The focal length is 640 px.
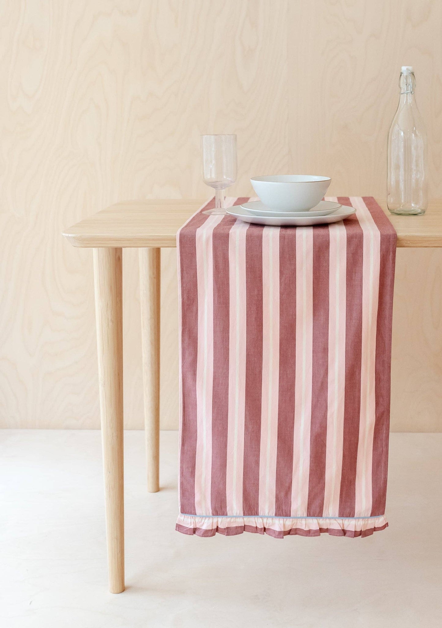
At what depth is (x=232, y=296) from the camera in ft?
3.27

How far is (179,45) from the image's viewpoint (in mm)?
1559

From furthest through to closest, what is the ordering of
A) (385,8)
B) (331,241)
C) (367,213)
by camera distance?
(385,8) > (367,213) > (331,241)

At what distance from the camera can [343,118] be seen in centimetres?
158

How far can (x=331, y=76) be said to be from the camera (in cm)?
155

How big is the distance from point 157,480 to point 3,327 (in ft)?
2.09

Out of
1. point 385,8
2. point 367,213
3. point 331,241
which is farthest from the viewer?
point 385,8

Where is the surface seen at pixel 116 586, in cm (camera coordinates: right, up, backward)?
(-19, -49, -115)

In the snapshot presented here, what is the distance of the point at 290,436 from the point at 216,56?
3.22 ft

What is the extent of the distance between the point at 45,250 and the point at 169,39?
0.62 metres

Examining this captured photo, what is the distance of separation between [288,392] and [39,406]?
101 cm

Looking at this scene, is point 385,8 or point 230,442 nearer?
point 230,442

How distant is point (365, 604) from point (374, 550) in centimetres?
17

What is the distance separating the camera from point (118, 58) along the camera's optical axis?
5.17ft

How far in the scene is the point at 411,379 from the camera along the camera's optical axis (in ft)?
5.65

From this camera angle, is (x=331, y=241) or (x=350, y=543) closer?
(x=331, y=241)

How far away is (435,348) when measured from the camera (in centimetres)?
170

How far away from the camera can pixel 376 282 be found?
3.17 feet

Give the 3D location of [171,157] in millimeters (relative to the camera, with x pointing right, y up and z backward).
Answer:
(-126, 398, -1626)

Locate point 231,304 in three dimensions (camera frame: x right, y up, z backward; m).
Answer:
(0.02, 0.01, -1.00)

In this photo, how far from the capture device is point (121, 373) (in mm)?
1081

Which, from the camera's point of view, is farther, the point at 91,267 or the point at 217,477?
the point at 91,267

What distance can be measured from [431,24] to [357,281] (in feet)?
2.90
